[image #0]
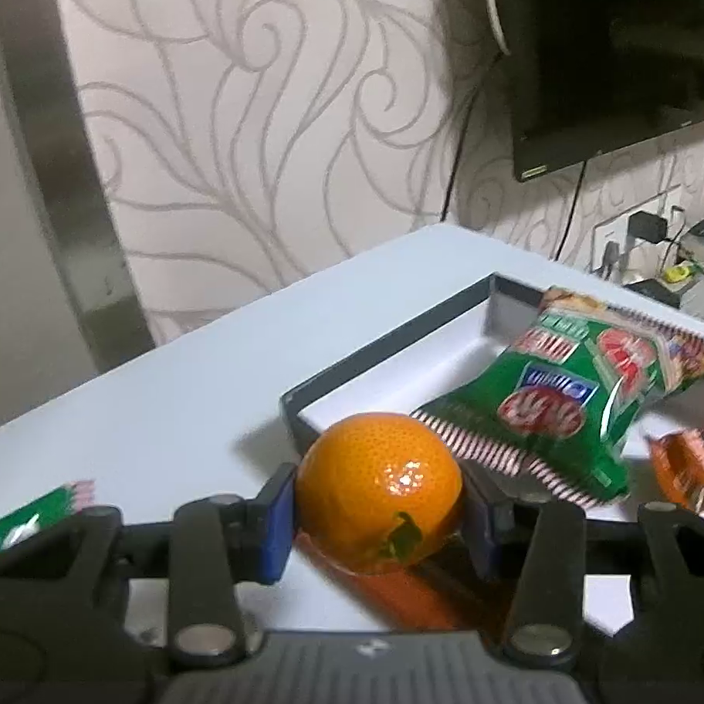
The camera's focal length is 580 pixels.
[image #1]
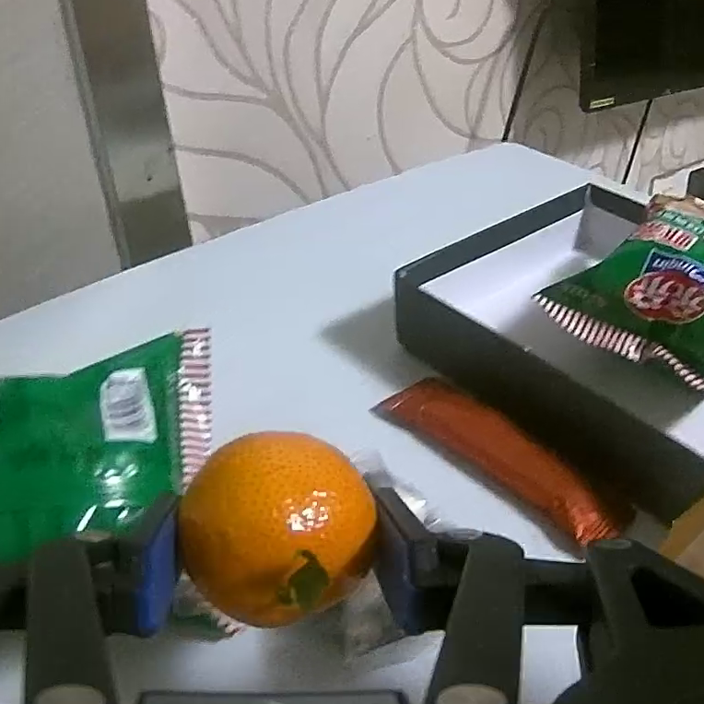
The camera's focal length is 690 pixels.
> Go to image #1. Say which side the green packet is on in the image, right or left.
left
